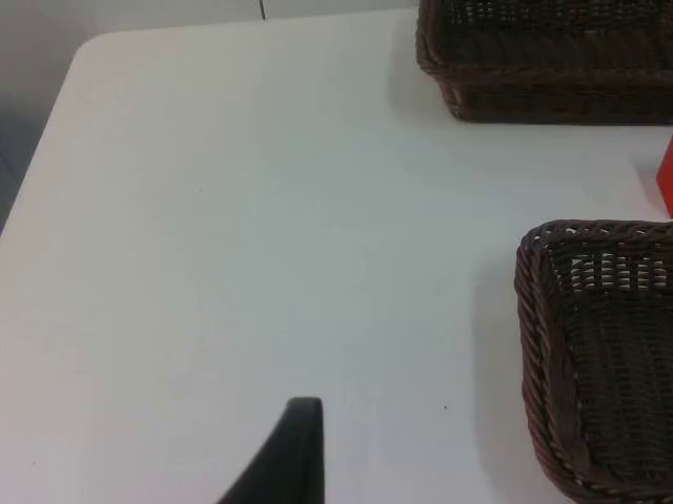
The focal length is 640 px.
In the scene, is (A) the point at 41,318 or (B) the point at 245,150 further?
(B) the point at 245,150

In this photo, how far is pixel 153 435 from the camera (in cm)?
42.7

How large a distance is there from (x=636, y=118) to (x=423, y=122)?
18.6 centimetres

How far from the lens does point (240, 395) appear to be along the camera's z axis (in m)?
0.440

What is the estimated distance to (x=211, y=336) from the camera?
0.473m

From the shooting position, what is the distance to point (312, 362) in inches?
17.81

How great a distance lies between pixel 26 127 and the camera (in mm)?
860

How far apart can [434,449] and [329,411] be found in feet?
0.238

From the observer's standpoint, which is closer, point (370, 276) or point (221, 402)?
point (221, 402)

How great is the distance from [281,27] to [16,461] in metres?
0.526

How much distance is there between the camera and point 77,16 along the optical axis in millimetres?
738

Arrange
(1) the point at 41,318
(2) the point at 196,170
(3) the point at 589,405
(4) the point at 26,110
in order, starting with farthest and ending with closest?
(4) the point at 26,110 → (2) the point at 196,170 → (1) the point at 41,318 → (3) the point at 589,405

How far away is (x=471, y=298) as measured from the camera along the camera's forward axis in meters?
0.478

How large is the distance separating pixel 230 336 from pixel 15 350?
6.25 inches

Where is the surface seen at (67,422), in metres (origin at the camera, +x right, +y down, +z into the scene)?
(-0.183, 0.107, 0.437)

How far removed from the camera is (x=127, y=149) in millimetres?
617

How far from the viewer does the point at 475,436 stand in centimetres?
41.0

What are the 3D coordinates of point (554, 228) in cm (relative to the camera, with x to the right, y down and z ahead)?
(14.4, -2.4, 43.4)

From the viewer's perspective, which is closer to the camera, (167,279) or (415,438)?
(415,438)

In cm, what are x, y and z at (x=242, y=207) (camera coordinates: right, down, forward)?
(-8.5, -4.9, 55.7)

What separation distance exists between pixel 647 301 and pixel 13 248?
49.5 cm

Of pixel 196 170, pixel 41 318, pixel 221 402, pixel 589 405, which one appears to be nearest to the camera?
pixel 589 405

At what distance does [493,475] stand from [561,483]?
0.067 m
